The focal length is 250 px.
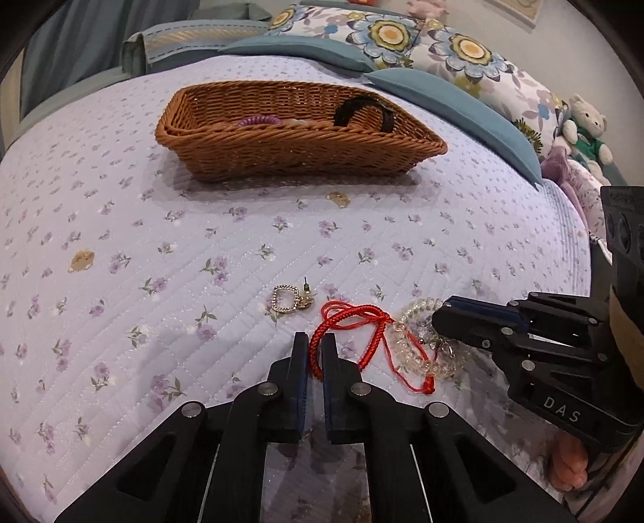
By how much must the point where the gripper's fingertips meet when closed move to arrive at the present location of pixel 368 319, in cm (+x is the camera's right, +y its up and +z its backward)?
(3.0, 0.9, -1.1)

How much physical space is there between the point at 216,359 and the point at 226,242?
0.254 feet

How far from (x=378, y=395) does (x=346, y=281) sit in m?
0.091

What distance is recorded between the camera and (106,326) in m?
0.098

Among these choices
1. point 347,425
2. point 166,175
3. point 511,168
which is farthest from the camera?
point 511,168

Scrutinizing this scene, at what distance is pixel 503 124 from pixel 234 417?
0.902m

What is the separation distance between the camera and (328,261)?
165mm

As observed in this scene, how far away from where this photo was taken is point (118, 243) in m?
0.130

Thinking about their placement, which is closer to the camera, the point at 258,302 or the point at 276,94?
the point at 258,302

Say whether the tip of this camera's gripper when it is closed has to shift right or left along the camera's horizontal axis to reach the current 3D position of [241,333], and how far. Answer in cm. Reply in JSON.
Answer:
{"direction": "left", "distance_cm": 3.8}

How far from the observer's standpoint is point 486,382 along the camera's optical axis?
128 millimetres

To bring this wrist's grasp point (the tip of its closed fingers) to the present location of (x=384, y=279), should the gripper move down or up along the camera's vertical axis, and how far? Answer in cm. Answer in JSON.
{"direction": "up", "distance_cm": 3.2}

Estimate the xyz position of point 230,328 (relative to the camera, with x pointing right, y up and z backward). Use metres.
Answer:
(-0.044, -0.027, -0.120)

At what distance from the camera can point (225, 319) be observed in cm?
12.3

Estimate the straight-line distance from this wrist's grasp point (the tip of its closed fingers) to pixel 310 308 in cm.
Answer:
1.9

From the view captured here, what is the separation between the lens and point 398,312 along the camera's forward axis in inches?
5.98

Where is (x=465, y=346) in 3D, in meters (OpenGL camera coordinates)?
(0.102, -0.049, -0.143)

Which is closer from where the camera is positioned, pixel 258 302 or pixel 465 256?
pixel 258 302

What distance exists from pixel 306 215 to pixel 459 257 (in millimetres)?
143

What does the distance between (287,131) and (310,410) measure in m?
0.175

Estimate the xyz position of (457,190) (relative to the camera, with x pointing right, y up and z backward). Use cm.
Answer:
(19.5, 11.8, -28.9)

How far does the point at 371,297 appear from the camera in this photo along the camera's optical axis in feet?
0.509

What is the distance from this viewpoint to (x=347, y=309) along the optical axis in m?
0.140

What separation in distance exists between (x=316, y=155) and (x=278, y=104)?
0.507 feet

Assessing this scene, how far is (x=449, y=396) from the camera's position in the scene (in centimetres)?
11.9

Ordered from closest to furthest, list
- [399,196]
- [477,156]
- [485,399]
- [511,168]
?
[485,399]
[399,196]
[477,156]
[511,168]
